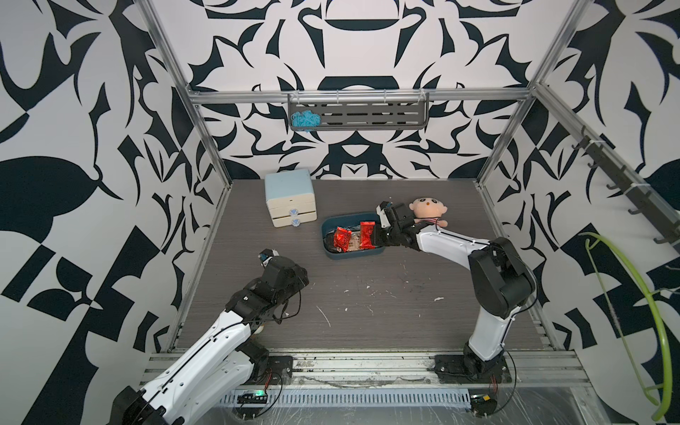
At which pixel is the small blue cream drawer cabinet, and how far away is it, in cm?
(289, 197), 96.7 cm
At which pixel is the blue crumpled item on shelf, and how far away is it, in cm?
(307, 119), 92.0 cm
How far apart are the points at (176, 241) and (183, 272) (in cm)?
12.3
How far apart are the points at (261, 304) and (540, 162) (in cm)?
97.5
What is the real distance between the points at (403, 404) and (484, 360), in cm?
24.7
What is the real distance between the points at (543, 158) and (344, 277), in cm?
77.9
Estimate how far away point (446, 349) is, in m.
0.795
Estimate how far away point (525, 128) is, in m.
0.995
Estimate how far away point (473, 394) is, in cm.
73.0
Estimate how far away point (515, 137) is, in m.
1.047
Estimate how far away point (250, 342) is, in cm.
68.3
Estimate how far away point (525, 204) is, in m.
0.988
